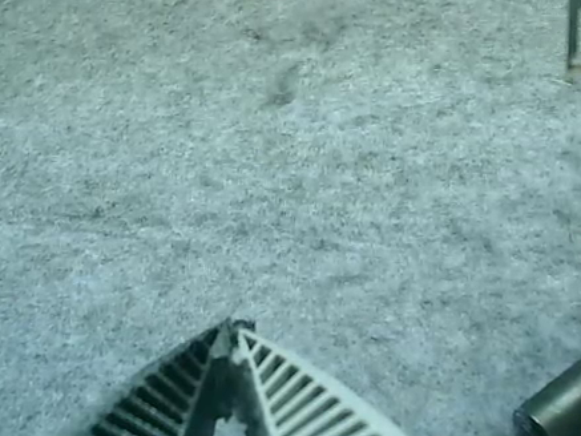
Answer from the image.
Less than 11 centimetres between the lens and the surface at (x=483, y=245)?
Answer:
no
Along the viewing direction, how far away is the surface at (x=528, y=9)? (in centimetres) Tell me briefly.
Answer:
The range from the camera to the surface at (x=528, y=9) is 28.1 centimetres.
Give me the depth of the surface at (x=198, y=226). (in centimetres) Tell me briefly.
Answer:
In camera coordinates, the surface at (x=198, y=226) has a depth of 23.3 centimetres.
